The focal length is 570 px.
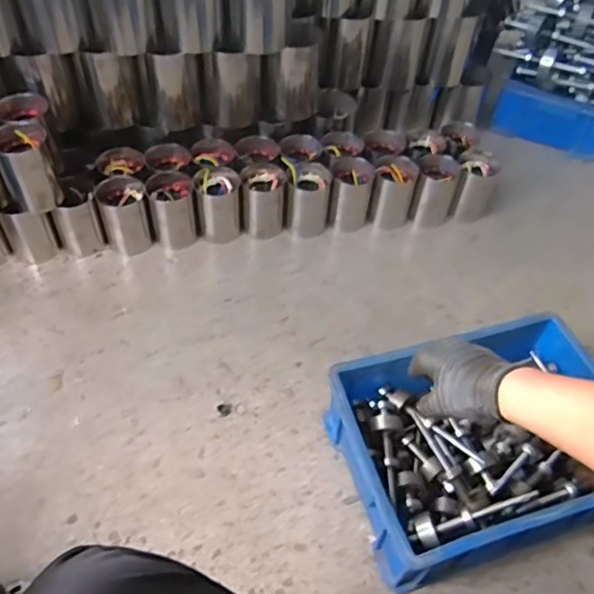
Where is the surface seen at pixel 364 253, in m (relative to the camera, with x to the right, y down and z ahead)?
(0.144, -0.093, 1.214)

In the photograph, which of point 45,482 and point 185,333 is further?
point 185,333

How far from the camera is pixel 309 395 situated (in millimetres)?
967

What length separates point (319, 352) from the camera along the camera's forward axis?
1.03 m

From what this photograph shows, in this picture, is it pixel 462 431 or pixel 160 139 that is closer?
pixel 462 431

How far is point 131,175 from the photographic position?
109.8cm

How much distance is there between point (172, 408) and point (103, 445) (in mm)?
118

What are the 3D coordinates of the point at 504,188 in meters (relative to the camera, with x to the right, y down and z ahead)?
(0.462, -0.242, 1.277)

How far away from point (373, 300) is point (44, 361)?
1.998 ft

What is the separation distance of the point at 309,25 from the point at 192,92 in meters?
0.27

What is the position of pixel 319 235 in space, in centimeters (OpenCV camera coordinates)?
(4.6, -12.9, 119.6)

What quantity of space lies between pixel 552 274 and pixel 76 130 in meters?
0.99

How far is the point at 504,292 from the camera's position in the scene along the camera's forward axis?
114.1cm

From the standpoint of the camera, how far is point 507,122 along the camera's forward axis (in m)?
1.43

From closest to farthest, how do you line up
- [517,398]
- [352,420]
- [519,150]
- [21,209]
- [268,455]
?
[517,398] → [352,420] → [268,455] → [21,209] → [519,150]

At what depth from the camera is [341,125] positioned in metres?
1.24

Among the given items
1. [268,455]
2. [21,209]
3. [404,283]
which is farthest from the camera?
[404,283]

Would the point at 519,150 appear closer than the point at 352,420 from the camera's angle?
No

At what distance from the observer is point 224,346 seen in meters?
1.02

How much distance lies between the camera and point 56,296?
1.07 metres

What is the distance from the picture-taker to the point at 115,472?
2.815 ft

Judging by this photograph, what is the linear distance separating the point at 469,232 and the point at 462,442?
1.918ft

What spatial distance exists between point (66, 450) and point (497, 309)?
80.0 centimetres
